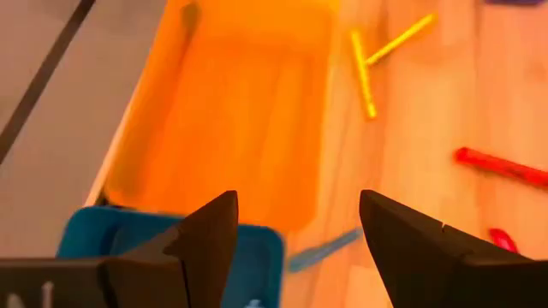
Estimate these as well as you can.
- Does the hand have to go higher or lower in its camera image to point at the blue marker near (306, 257)? Answer in JSON.
- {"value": "down"}
- would 14 inches of forward travel leave the gripper short of the red marker near (468, 156)
Answer in JSON.
- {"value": false}
- For this frame, decide whether the end effector is aligned with the orange tray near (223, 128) to within 2 inches. Answer in JSON.
- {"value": false}
- How far is the orange tray in front of your fingers, counting only the direction they point? Use inches. Answer in JSON.
- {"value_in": 8.9}
- remaining fingertip advance to the blue marker near (306, 257)? Use inches. Answer in JSON.
- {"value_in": 5.3}
- Tell me if the red marker near (468, 156) is further right than the fingers. Answer in JSON.
- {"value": true}
